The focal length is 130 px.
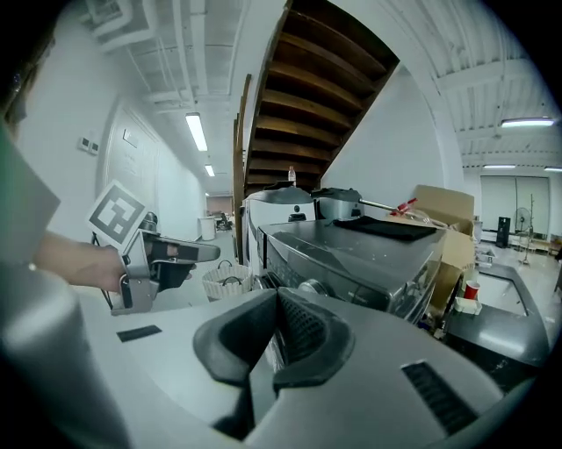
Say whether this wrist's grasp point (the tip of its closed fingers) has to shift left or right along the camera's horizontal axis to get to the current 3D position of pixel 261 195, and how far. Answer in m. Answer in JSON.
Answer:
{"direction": "left", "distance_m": 0.122}

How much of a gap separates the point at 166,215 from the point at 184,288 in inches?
51.18

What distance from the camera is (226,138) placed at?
2520mm

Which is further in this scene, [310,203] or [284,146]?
[284,146]

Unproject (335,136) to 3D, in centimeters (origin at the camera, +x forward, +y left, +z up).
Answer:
(151.9, -75.3, 114.8)

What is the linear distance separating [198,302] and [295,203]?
139.3cm

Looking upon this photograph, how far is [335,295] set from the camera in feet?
0.52

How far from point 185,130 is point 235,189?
5.877 feet

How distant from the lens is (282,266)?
314 mm

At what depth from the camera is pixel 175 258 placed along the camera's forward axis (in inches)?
5.90

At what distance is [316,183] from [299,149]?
774 millimetres

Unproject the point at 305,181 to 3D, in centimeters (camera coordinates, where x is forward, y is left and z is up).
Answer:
(216.2, -44.5, 67.6)

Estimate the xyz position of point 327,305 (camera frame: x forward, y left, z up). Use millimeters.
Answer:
(72, -30, -52)

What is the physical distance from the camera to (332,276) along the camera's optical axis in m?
0.17

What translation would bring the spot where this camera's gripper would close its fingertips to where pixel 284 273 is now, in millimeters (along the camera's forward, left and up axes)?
(198, -20, -70)

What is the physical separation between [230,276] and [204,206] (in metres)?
3.84

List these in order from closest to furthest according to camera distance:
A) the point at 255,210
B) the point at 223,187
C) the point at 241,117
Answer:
the point at 255,210 < the point at 241,117 < the point at 223,187

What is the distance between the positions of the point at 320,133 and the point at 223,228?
4195mm

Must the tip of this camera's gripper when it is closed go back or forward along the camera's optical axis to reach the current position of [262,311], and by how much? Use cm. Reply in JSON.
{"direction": "back", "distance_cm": 2.4}

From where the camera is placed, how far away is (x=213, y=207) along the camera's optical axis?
4.34m

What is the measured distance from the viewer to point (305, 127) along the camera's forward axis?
1.34m

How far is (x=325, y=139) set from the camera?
4.849 ft

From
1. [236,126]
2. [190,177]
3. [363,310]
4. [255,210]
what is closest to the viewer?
[363,310]

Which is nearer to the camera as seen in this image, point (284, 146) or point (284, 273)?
point (284, 273)

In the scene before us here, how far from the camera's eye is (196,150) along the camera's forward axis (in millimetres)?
2826

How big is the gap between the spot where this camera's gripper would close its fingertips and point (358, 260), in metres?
0.16
